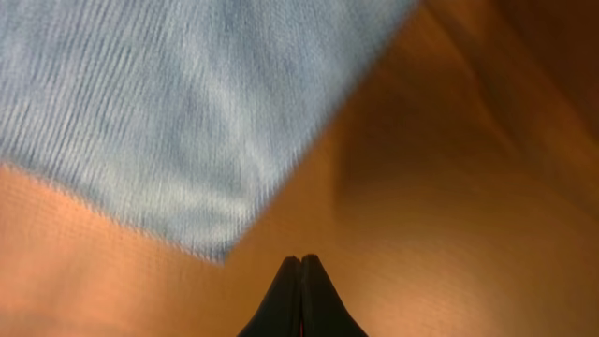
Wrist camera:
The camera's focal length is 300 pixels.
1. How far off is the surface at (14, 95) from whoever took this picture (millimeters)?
97 millimeters
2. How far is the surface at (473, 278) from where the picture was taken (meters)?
0.14 meters
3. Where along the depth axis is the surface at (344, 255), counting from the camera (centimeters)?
13 centimeters
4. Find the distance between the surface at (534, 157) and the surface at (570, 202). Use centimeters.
3 centimeters
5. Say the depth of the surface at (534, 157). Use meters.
0.11 meters
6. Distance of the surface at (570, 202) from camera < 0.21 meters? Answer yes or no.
Yes
